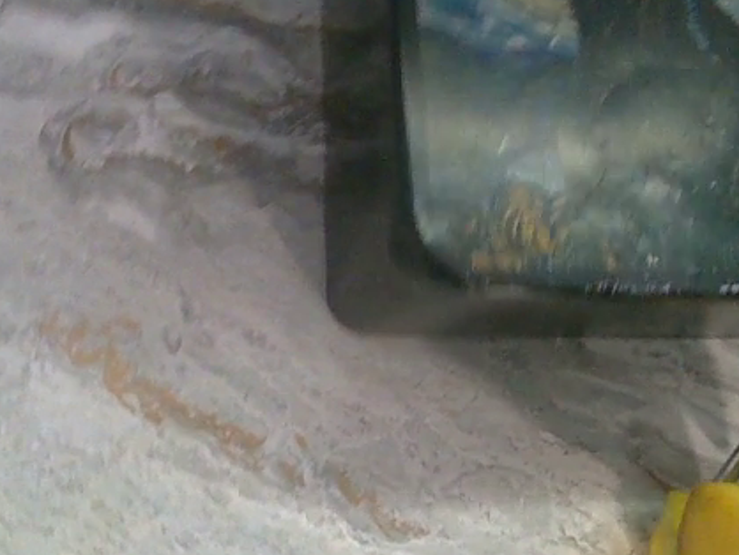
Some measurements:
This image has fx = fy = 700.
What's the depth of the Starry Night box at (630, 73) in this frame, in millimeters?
About 150 mm.
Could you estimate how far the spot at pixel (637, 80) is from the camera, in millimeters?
About 150 mm.
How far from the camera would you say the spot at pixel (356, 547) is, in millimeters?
About 199 mm.
